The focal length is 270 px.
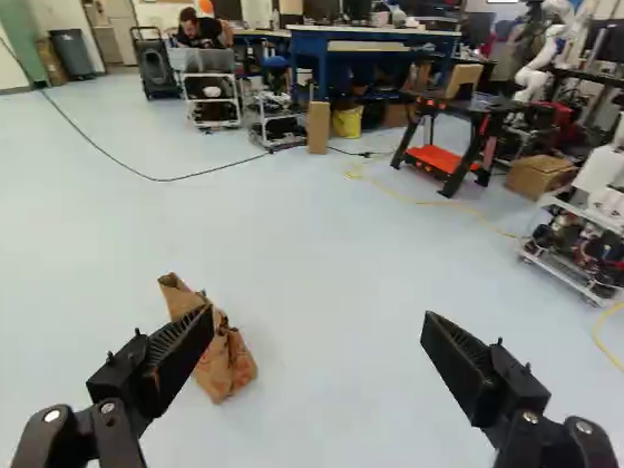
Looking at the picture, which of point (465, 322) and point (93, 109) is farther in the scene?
point (93, 109)

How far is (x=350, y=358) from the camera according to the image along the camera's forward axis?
3.275 ft

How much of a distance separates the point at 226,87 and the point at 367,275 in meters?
2.75

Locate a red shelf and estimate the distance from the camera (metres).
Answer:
(446, 161), 2.112 metres

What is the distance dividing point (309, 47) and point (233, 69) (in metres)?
0.89

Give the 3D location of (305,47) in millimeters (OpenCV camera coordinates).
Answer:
(-55, -1752, 2615)

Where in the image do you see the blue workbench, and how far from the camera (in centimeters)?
(313,52), 254.7 centimeters

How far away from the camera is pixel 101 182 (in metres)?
2.20

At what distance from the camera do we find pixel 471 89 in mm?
1826

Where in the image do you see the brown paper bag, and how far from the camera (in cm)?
[225, 364], 76.3 cm

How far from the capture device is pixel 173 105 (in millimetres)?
4220

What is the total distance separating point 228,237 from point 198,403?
93.7 centimetres

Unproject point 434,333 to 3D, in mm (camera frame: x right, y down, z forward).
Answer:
(76, 62, 159)

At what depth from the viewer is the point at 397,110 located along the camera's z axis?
3.32 m

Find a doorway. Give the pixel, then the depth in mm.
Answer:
[106,21], 5635 mm

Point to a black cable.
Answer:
(169, 179)

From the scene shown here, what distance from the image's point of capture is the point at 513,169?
195.5 centimetres

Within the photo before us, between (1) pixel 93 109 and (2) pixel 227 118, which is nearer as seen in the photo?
(2) pixel 227 118

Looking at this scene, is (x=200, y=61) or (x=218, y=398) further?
(x=200, y=61)

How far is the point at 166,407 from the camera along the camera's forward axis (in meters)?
0.12

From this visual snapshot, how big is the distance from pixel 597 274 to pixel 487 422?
146.9cm

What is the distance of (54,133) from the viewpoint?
10.474 feet

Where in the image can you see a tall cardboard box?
(320,129)
